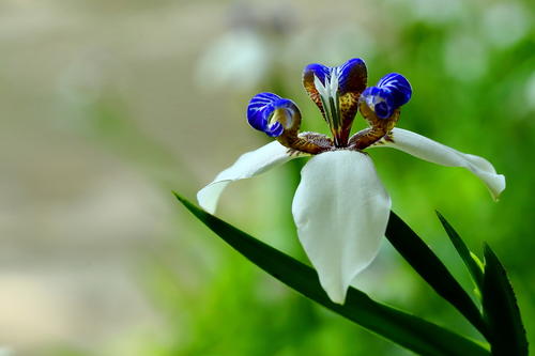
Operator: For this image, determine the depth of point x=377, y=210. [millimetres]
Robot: 394mm
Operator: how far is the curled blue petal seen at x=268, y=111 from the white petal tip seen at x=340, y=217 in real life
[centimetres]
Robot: 6.6cm
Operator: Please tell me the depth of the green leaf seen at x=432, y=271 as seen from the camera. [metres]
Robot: 0.414m
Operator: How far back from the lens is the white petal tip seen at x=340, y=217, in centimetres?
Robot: 39.7cm
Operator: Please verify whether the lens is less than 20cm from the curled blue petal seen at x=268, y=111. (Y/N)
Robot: N
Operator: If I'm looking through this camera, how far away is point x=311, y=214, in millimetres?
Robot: 398mm
